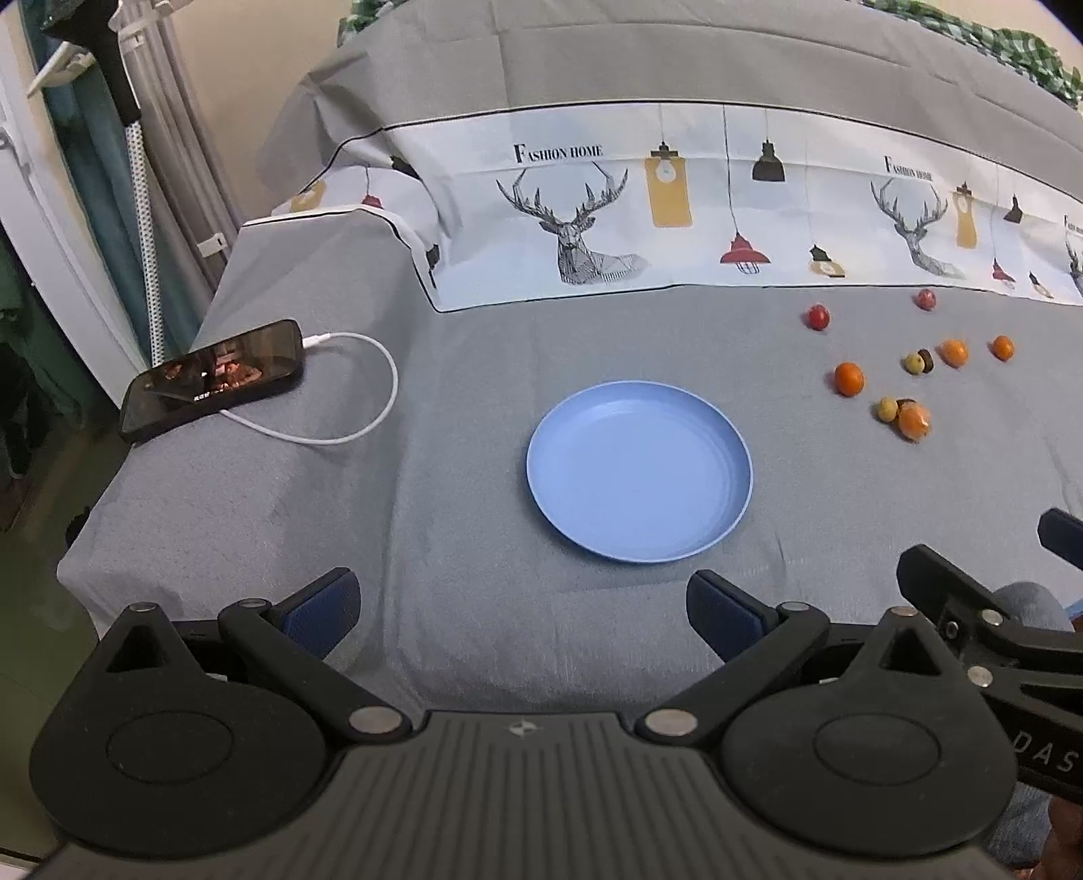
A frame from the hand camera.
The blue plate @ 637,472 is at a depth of 437 mm.
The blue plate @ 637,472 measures 197 mm across.
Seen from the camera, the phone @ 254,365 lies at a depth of 329 mm.
